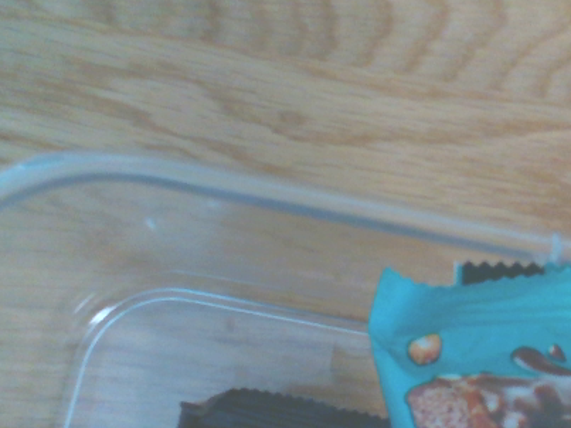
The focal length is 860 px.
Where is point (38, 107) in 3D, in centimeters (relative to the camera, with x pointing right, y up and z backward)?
(-6.3, 2.7, -22.5)

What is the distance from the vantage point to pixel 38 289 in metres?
0.218

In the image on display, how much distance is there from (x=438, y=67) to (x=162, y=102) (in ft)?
0.241

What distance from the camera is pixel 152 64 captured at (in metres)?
0.227

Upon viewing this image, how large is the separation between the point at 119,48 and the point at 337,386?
0.104m

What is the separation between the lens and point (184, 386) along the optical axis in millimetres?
213

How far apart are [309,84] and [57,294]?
0.083 metres

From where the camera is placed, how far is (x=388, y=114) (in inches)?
8.86

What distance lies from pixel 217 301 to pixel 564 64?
0.365 feet

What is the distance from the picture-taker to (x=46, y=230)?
0.220 meters

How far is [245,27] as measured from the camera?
229 millimetres

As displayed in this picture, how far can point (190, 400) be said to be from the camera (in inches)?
8.33

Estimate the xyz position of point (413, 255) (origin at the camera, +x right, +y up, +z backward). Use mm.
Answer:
(33, -11, -218)

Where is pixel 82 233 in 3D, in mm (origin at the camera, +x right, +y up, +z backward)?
(-51, -5, -220)

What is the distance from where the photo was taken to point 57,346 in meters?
0.215

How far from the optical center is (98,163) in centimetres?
21.9

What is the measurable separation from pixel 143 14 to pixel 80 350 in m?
0.088

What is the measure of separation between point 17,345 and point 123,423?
0.106ft
